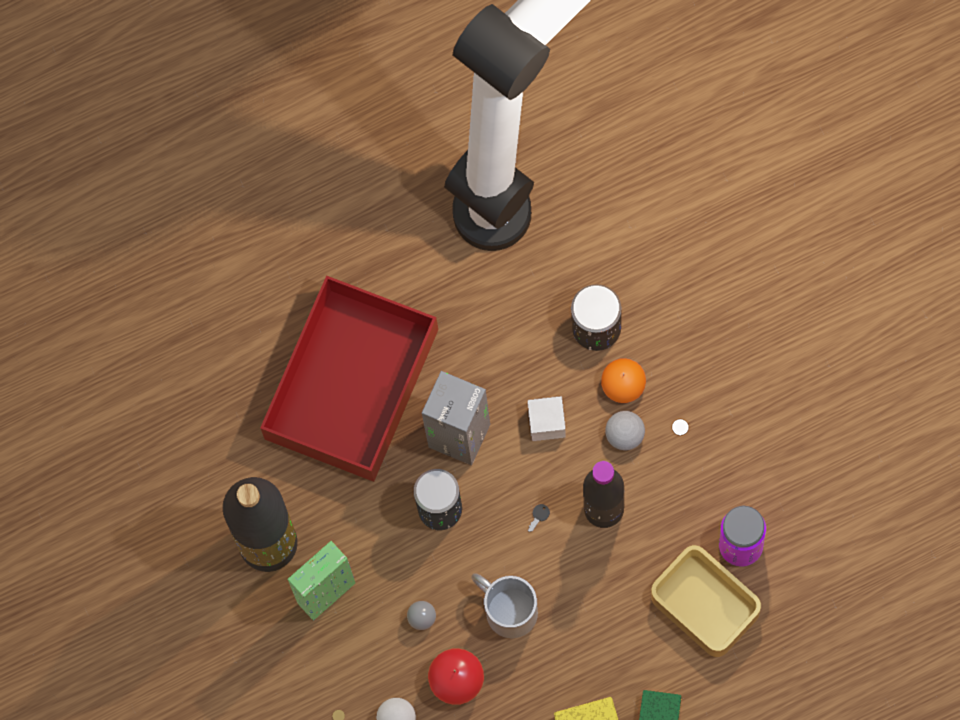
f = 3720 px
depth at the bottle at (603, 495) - 17.6 ft.
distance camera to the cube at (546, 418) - 18.1 ft.
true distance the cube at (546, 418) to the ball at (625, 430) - 0.4 ft.
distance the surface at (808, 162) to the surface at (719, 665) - 2.6 ft.
